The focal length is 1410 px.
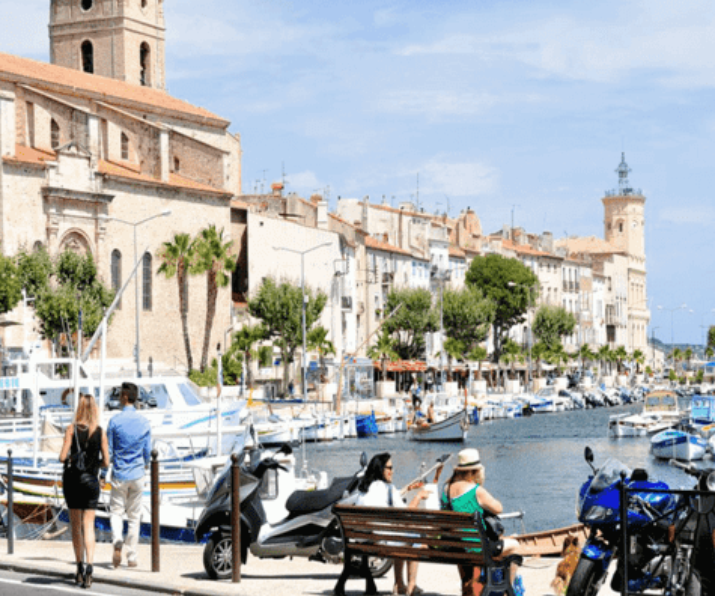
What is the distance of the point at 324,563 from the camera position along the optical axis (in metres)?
14.8

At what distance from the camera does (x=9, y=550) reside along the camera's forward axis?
51.1ft

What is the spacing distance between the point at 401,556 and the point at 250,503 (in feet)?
8.28

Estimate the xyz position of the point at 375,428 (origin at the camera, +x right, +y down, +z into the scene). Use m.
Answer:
(0.90, 6.46, 69.75)

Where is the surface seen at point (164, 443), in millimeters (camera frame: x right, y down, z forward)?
(-3986, 3006, 29152)

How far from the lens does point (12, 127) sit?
69036mm

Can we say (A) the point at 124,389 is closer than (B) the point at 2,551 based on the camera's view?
Yes

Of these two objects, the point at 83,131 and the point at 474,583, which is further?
the point at 83,131

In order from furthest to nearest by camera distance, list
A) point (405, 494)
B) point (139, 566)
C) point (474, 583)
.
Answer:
point (405, 494)
point (139, 566)
point (474, 583)

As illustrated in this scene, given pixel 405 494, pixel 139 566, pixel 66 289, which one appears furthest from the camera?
pixel 66 289

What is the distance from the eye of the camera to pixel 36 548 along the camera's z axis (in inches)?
641

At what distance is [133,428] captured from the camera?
13541mm

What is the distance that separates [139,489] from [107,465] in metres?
0.55

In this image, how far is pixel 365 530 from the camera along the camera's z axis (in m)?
12.1

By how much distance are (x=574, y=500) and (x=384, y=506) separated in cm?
2800

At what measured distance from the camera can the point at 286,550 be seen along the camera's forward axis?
13.8m

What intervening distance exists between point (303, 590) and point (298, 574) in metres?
1.32

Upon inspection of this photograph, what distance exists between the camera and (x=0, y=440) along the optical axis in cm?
3367

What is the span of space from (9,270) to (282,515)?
44.0 meters

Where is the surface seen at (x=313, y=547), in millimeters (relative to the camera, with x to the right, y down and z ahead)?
(-430, 2457, 13869)

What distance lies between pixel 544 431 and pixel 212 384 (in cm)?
1846

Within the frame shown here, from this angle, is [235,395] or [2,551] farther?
[235,395]

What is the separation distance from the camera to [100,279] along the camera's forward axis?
70863 millimetres
